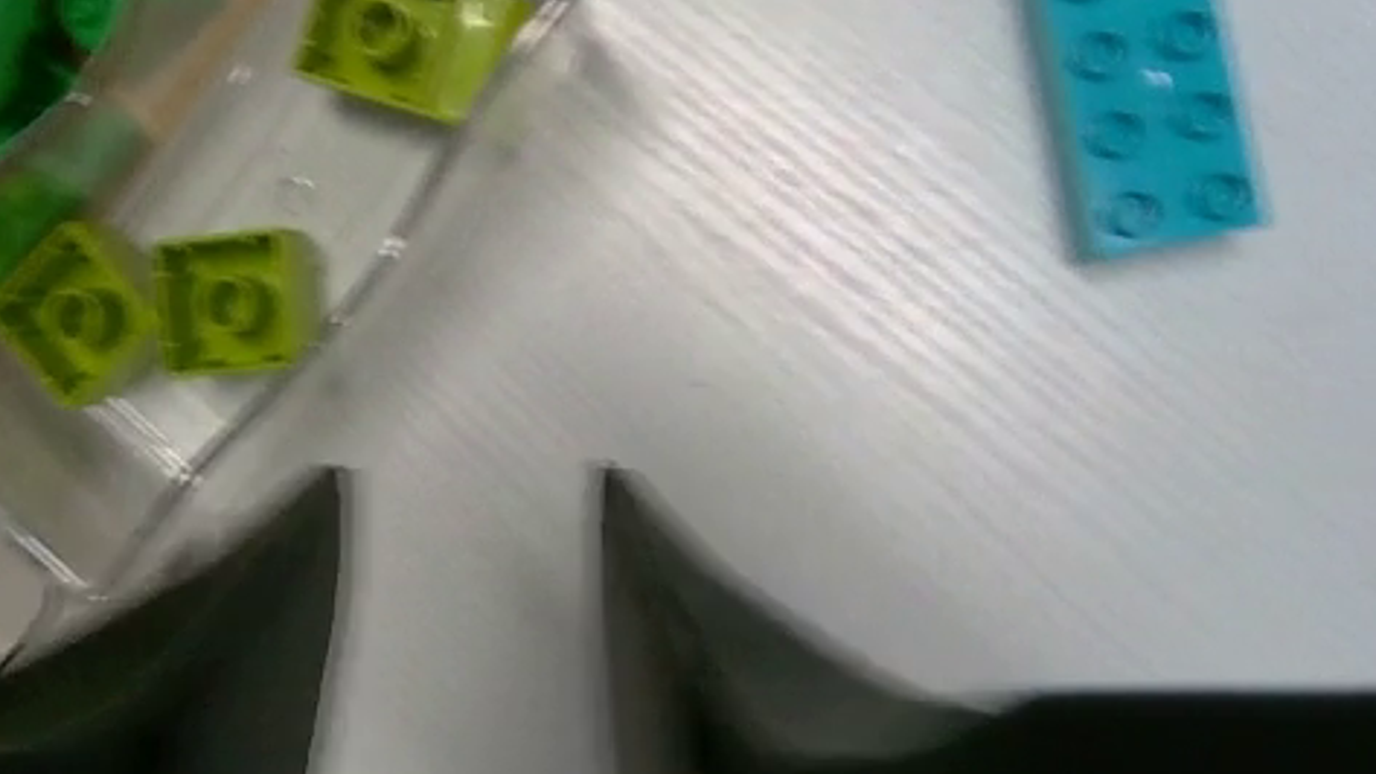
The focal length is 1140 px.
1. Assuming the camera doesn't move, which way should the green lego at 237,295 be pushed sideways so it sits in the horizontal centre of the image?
right
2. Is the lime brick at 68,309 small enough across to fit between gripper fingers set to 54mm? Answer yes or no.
yes
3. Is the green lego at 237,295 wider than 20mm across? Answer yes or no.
yes
